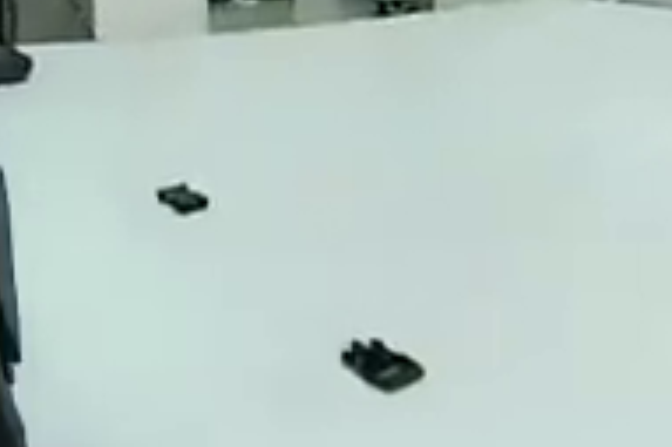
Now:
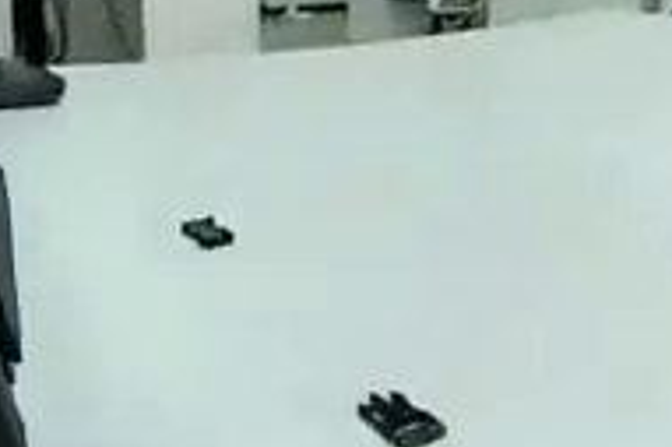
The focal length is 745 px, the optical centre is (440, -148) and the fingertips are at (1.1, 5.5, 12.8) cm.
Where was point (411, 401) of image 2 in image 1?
[390, 346]
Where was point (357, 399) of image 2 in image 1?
[339, 347]
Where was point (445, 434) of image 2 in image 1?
[424, 376]
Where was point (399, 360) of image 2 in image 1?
[377, 317]
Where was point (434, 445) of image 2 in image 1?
[414, 385]
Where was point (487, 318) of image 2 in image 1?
[458, 277]
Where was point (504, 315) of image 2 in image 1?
[474, 274]
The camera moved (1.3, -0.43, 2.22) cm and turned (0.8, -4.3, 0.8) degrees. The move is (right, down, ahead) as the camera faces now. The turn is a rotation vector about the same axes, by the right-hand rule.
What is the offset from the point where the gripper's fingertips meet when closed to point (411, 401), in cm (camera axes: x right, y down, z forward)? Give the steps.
Same point in image 1: (390, 346)
Lens distortion: large, but it has little effect on this depth
With the camera's turn undone = (390, 346) rotated by (-0.8, 4.3, -0.8) degrees = (453, 360)
Shift in x = 453 - 411 = 42 px
Pixels from centre = 453 - 440 = 13 px
Depth = (focal length × move right - pixels from centre × move ahead) / shift = (745 × 1.3 - 13 × 2.22) / 42 = (968.5 - 28.86) / 42 = 939.64 / 42 = 22.4 cm
Right of the camera ≈ -1.1 cm
Down from the camera ≈ 20.7 cm
From the fingertips = (right, down, depth) - fingertips = (-1.1, 20.7, 22.4) - (1.1, 5.5, 12.8) = (-2.2, 15.2, 9.6) cm
If I closed now, would that point be between the fingertips? no
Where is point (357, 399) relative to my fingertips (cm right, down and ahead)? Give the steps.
Same point in image 1: (339, 347)
Lens distortion: large, but it has little effect on this depth
With the camera's turn undone = (339, 347) rotated by (-0.8, 4.3, -0.8) degrees = (402, 360)
Shift in x = 402 - 357 = 45 px
Pixels from centre = 402 - 440 = -38 px
Depth = (focal length × move right - pixels from centre × move ahead) / shift = (745 × 1.3 - (-38) × 2.22) / 45 = (968.5 - (-84.36)) / 45 = 1052.86 / 45 = 23.4 cm
Right of the camera ≈ -3.3 cm
Down from the camera ≈ 21.6 cm
From the fingertips = (right, down, depth) - fingertips = (-3.3, 21.6, 23.4) - (1.1, 5.5, 12.8) = (-4.4, 16.1, 10.6) cm
If I closed now, would that point be between the fingertips? no
